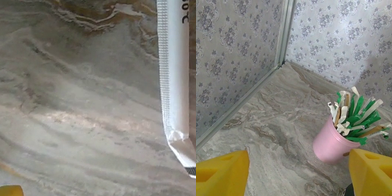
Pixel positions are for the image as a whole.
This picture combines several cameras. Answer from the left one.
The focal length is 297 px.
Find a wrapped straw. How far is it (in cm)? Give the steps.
Pixel: (171, 41)
Endpoints: (158, 43), (188, 41)
Size in the image = sqrt((188 - 158)**2 + (43 - 41)**2) = 30 px
Physical size ~ 1.1 cm
Distance = focal length * physical size / size in the image = 297 * 1.1 / 30 = 10.9 cm
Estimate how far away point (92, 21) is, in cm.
10.9
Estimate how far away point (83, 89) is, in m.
0.119
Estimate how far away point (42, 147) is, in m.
0.128
